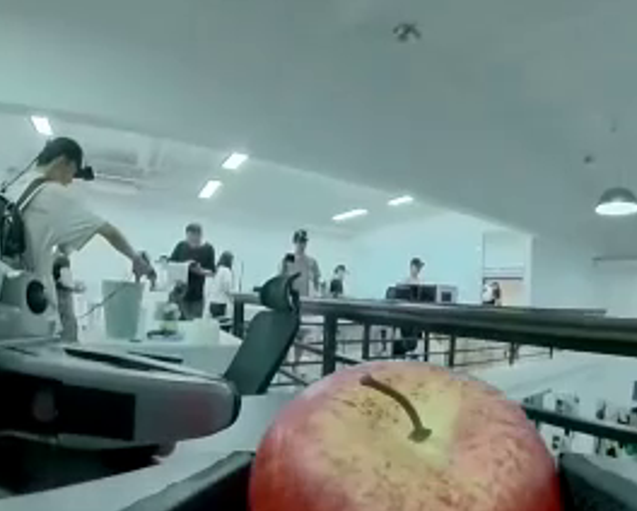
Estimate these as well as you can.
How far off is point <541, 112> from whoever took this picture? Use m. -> 3.67
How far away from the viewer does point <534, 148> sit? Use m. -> 4.31
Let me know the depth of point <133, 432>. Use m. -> 0.13
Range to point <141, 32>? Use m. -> 2.67
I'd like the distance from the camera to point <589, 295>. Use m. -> 5.13
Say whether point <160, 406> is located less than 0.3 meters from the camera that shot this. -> yes
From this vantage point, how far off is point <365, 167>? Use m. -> 3.62
